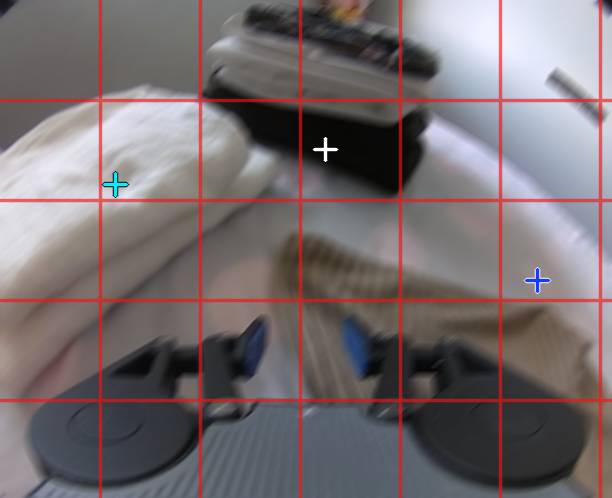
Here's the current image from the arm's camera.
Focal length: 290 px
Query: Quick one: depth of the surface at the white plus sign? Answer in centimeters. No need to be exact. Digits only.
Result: 34
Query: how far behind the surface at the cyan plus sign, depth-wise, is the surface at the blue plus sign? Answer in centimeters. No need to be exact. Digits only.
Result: 17
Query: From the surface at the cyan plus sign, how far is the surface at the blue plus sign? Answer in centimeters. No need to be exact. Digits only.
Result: 54
